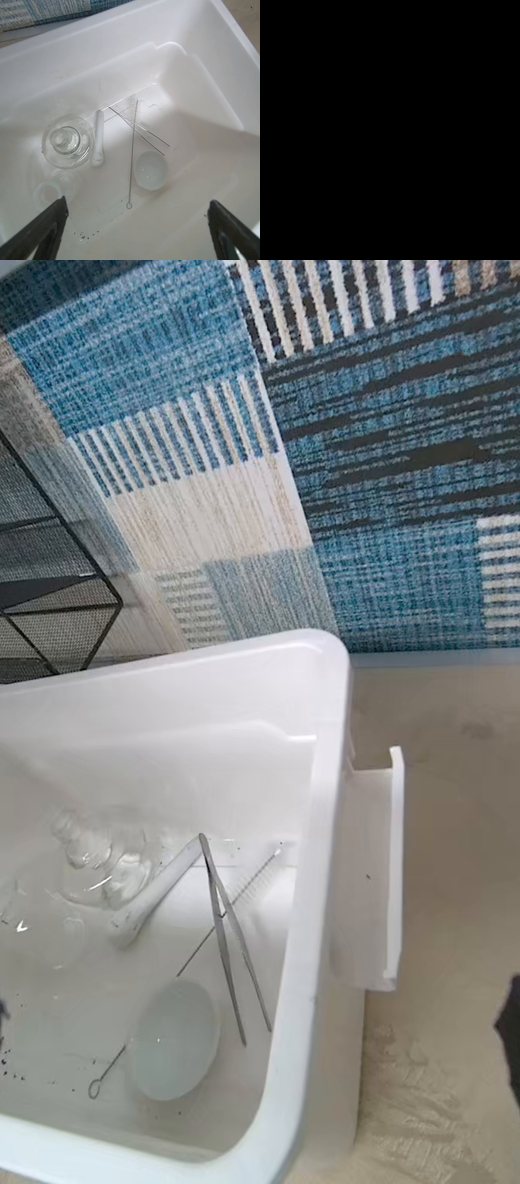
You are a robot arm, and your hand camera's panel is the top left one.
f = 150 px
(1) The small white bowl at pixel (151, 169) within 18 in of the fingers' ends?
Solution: Yep
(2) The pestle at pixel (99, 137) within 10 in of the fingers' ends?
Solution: Yep
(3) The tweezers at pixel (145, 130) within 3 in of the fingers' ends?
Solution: Nope
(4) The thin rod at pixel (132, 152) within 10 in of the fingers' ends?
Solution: Yep
